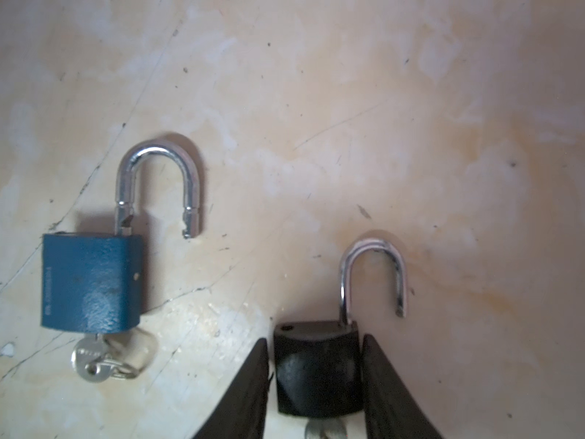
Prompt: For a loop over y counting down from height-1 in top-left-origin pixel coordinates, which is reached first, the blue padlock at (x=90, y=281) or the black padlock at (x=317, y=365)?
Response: the black padlock

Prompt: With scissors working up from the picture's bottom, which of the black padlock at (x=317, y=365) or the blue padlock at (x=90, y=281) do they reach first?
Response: the black padlock

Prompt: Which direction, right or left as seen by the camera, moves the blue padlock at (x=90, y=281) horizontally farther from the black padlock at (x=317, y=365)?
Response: left

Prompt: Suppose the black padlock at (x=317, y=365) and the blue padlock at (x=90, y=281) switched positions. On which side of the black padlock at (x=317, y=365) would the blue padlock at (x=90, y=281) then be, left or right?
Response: right

